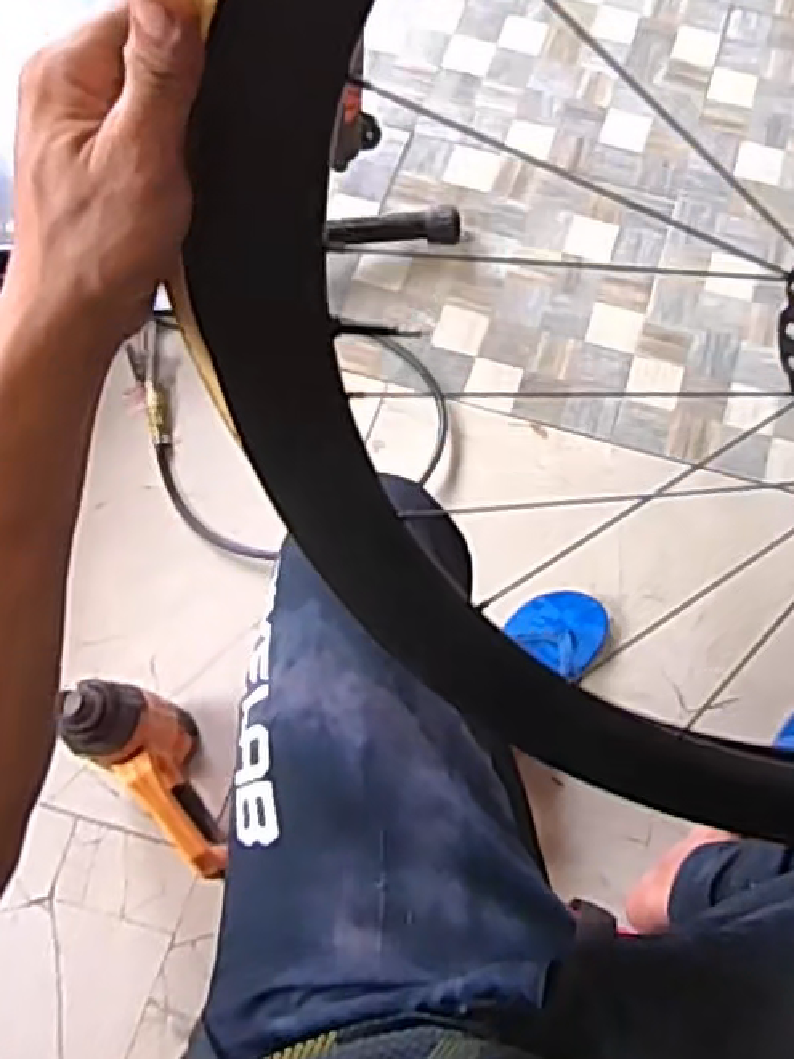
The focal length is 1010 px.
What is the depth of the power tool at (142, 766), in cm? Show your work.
Opposite edges: (60, 693), (227, 855)
Real span across the view ≈ 23.2 cm
Apparent span = √((227 - 60)² + (855 - 693)²) = 233 px
Distance from the camera = focal length · real span / apparent span = 1010 · 23.2 / 233 = 100.6 cm
